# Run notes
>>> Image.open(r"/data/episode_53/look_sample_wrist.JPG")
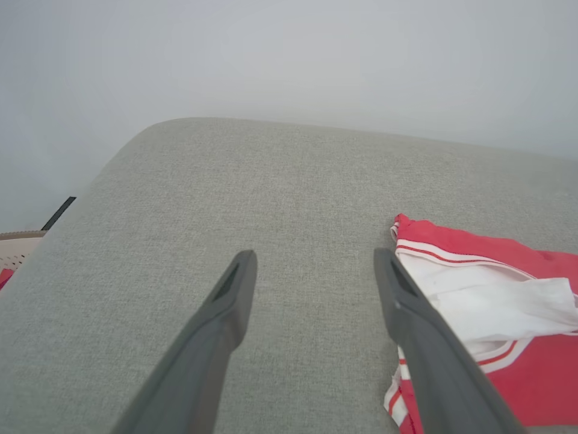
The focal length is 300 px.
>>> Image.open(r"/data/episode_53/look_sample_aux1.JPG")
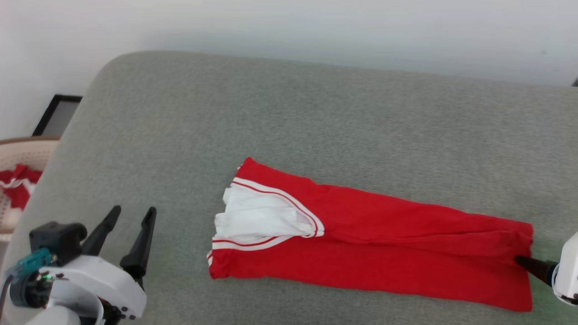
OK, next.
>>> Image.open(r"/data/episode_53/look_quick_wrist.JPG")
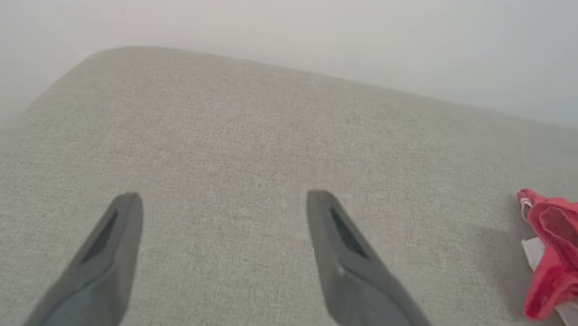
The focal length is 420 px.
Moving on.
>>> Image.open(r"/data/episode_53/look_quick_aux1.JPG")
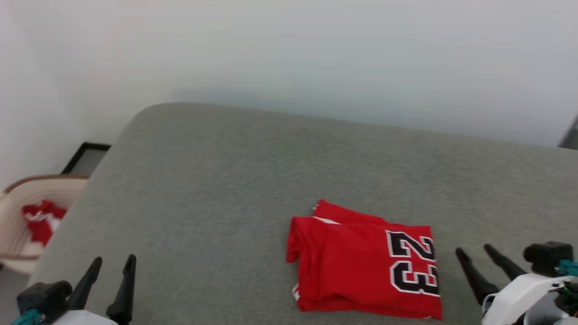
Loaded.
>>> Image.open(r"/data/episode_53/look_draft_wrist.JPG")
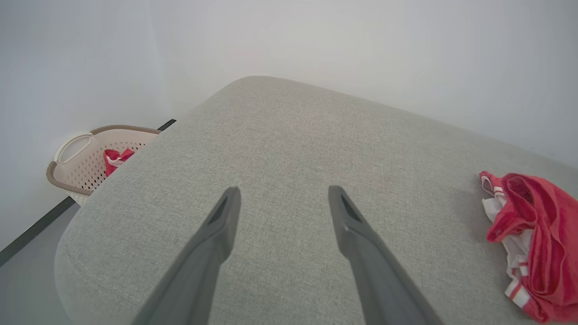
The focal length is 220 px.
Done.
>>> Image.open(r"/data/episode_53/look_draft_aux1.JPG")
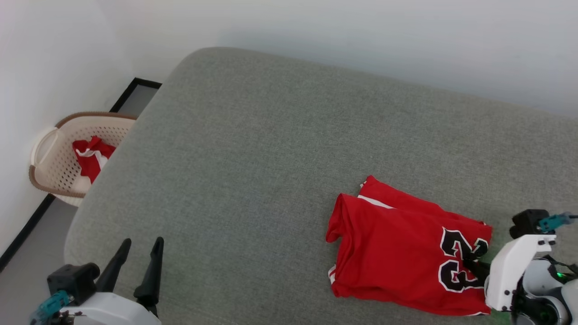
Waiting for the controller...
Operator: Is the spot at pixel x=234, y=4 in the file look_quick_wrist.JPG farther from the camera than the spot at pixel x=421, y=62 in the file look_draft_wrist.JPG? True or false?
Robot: True.
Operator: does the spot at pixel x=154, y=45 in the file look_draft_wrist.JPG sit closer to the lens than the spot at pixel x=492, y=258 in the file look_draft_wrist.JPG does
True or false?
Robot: False.
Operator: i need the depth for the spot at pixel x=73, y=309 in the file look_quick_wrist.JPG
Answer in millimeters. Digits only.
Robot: 68
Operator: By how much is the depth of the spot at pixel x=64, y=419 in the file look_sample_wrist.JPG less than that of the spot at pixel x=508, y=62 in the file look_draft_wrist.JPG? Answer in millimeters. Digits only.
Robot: 245
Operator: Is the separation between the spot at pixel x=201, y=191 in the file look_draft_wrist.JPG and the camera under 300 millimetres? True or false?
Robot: True.
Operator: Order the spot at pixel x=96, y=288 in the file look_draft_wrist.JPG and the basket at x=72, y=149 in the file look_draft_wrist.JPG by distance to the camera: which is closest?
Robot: spot at pixel x=96, y=288 in the file look_draft_wrist.JPG
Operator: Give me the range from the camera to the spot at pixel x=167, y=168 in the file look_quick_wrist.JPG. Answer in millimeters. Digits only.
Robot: 328
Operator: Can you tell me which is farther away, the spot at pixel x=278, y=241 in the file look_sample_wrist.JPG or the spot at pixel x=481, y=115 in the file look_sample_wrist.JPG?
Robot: spot at pixel x=481, y=115 in the file look_sample_wrist.JPG
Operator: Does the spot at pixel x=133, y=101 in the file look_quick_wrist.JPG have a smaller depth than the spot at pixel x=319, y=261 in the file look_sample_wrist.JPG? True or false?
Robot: False.
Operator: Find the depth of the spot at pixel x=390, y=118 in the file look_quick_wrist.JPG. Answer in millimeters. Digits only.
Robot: 445
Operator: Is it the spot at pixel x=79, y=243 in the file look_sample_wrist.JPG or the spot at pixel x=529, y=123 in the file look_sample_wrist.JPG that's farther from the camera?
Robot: spot at pixel x=529, y=123 in the file look_sample_wrist.JPG
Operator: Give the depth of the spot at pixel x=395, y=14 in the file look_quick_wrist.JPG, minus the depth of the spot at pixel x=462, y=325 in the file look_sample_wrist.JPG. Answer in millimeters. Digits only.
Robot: 377
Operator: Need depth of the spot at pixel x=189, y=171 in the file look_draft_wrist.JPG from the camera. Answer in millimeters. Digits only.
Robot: 265
